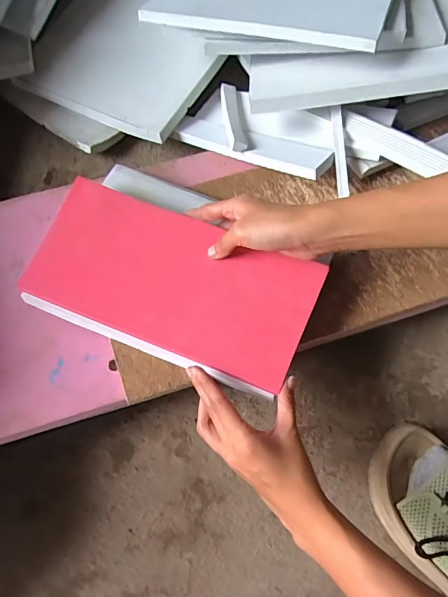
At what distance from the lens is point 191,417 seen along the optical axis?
469 mm

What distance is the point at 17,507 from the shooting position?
16.30 inches

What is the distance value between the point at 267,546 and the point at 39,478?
0.251 meters

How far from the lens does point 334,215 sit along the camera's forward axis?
0.339m

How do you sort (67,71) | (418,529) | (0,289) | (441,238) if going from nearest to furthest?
(441,238) → (418,529) → (0,289) → (67,71)

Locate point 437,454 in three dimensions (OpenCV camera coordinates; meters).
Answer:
(0.223, 0.164, 0.418)

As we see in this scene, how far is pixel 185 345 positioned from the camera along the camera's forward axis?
390mm

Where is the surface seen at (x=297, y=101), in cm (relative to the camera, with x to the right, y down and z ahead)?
(8.0, -21.0, 47.8)

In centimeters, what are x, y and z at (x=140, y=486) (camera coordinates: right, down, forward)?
(-9.0, 20.3, 43.5)

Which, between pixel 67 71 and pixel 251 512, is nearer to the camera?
pixel 251 512

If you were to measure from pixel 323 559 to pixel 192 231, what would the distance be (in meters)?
0.314

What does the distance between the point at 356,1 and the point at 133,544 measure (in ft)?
2.083

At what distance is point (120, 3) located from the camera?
2.033 feet

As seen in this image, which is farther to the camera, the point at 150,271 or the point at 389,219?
the point at 150,271

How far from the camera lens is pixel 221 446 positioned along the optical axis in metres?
0.365

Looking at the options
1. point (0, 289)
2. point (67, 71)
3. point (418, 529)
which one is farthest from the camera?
point (67, 71)

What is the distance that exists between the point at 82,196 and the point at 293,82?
0.881ft

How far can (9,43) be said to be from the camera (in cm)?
57.6

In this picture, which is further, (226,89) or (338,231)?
(226,89)

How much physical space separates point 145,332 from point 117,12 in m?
0.473

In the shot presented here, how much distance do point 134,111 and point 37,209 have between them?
6.98 inches

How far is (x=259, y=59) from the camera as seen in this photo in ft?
1.744

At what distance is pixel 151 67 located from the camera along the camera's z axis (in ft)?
1.921
